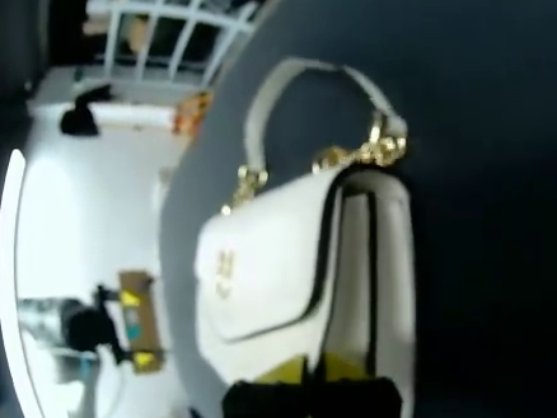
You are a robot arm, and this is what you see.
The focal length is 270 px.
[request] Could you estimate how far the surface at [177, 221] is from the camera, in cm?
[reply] 66.3 centimetres
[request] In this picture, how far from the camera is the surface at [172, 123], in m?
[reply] 3.097 metres
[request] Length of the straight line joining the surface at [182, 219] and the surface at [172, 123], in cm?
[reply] 294.8 centimetres
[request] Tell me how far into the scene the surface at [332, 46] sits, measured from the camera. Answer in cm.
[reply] 18.2 centimetres
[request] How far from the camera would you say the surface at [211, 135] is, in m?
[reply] 0.428 metres
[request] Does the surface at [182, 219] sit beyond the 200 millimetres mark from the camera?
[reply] yes
